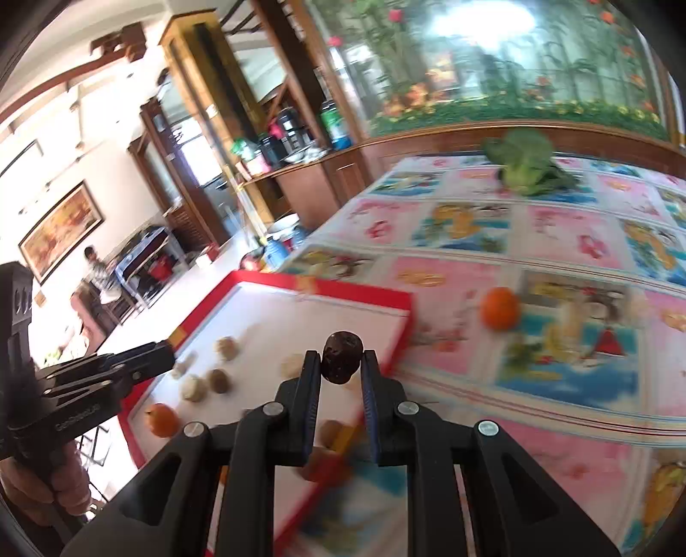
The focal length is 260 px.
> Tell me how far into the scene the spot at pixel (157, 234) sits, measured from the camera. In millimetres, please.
Around 2892 mm
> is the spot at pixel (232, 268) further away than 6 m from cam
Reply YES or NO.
NO
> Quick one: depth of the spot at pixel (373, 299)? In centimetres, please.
Around 23.2 cm
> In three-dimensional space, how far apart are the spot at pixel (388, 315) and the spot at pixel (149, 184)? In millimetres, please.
Around 4898 mm
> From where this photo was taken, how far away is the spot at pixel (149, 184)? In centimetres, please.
Around 336.7 cm
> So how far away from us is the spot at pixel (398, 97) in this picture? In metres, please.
Around 1.037 m
